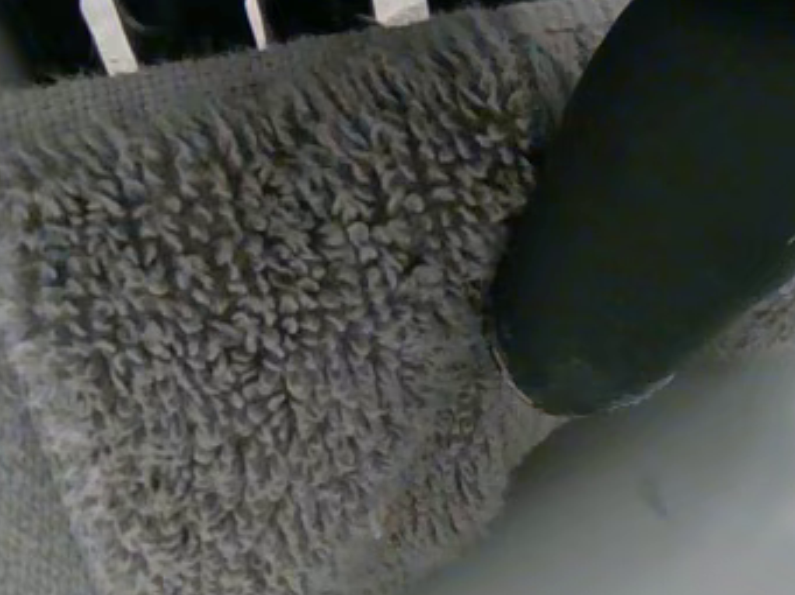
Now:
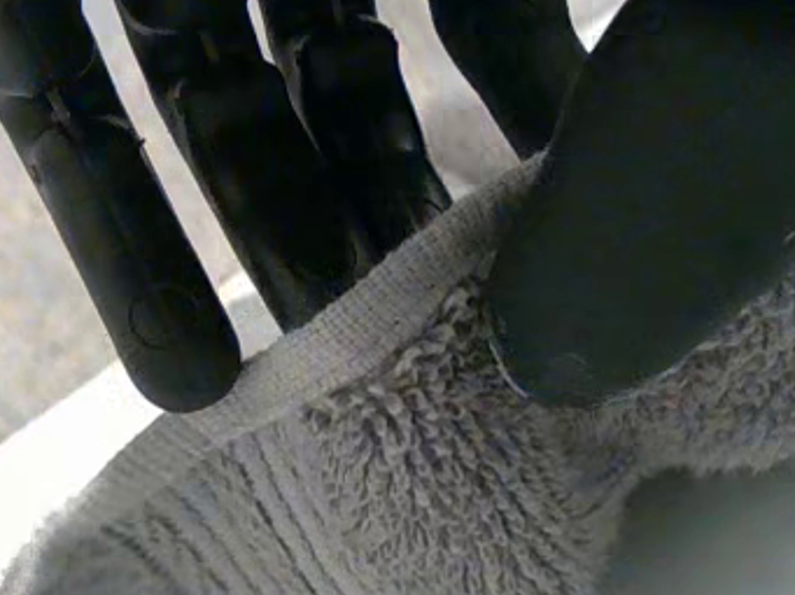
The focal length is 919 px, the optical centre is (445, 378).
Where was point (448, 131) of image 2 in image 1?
hidden
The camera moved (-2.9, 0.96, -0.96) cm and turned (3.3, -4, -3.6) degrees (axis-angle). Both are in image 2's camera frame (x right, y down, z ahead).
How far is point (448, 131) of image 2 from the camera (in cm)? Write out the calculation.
Match in image 1: hidden, so can't triangulate
Depth by eye ≈ 63.2 cm
